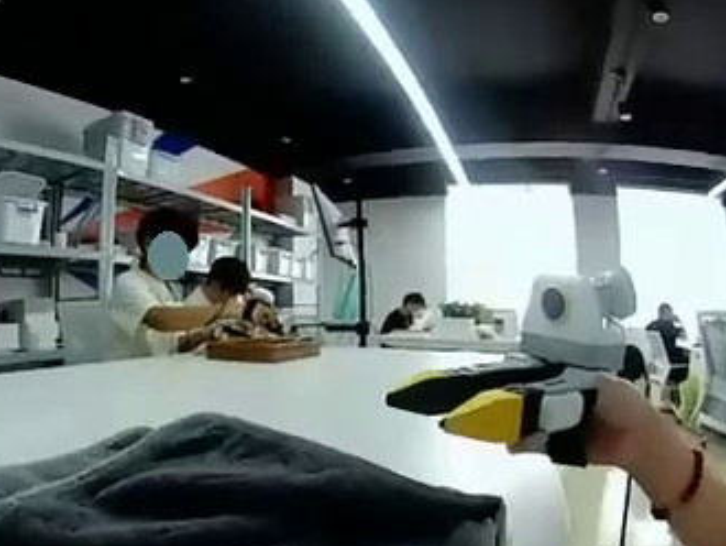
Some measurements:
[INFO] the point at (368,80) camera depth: 3761 millimetres
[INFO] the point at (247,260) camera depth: 3969 millimetres
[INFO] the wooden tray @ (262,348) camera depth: 1362 millimetres
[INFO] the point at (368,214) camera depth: 6608 millimetres
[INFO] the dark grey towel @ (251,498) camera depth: 224 millimetres
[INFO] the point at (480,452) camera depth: 480 millimetres
